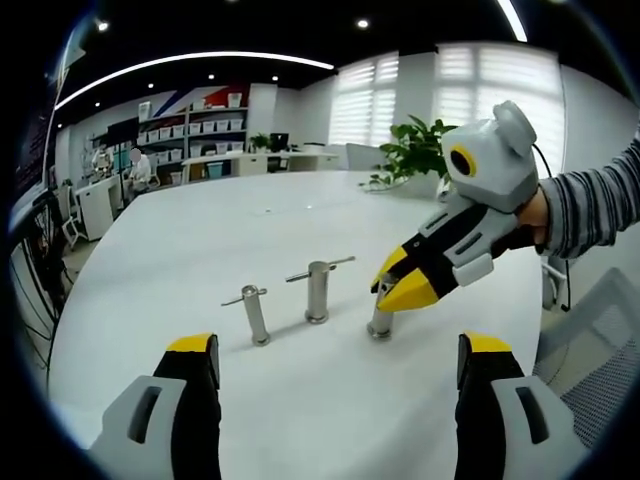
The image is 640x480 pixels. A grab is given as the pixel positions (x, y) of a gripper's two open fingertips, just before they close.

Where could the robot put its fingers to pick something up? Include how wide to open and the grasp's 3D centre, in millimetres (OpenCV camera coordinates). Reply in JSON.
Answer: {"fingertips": [[290, 287], [337, 305]], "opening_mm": 51, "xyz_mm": [-20, 49, 198]}

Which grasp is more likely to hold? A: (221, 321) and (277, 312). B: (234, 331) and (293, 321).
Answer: A

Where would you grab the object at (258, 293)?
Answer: [[236, 336], [262, 298]]

